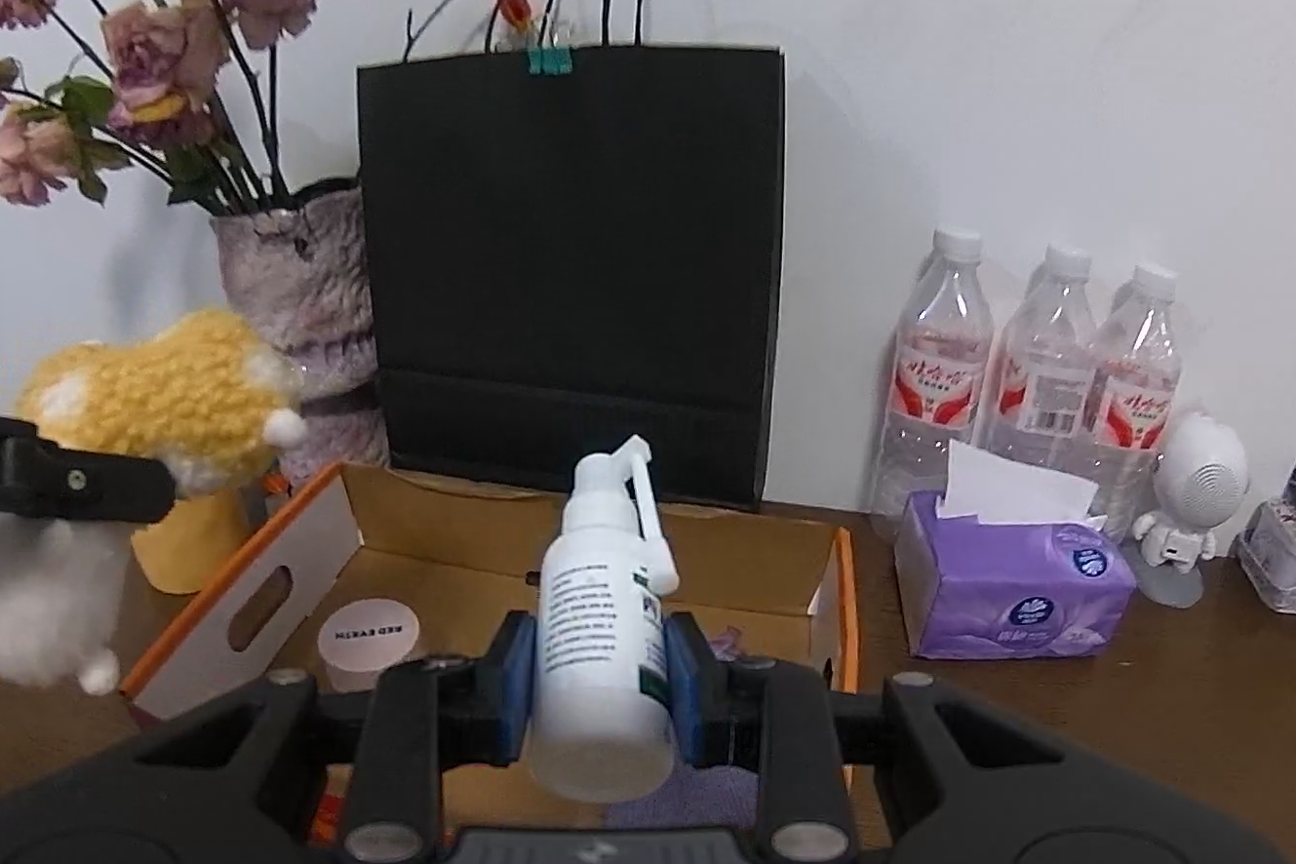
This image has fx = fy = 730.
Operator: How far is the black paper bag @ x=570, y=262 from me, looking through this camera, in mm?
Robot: Approximately 391 mm.
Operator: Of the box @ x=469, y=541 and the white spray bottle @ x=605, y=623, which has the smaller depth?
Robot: Going with the white spray bottle.
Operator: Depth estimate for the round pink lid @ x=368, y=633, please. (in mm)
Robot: Depth: 356 mm.
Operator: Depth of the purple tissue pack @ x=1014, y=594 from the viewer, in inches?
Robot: It's 14.0 in away.
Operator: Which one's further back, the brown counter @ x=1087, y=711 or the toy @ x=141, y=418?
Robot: The brown counter is the farther one.
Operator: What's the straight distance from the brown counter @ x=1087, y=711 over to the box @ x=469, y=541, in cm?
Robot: That's roughly 40.5 cm.
